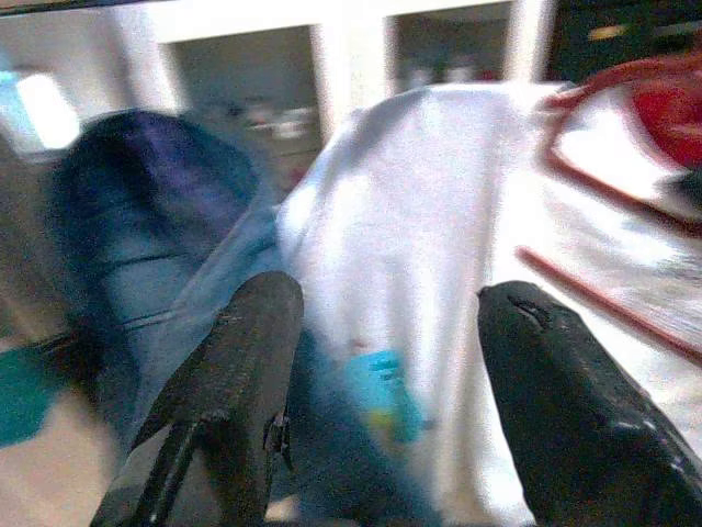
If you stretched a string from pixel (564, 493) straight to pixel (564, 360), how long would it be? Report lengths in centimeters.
Approximately 2.0 cm.

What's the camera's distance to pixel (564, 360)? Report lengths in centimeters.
Approximately 6.8 cm.

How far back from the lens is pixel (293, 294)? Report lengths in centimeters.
Approximately 9.6 cm.

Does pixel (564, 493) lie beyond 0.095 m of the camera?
No.

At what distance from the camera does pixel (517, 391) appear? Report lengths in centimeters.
Approximately 8.0 cm.

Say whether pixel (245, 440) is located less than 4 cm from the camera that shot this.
No.

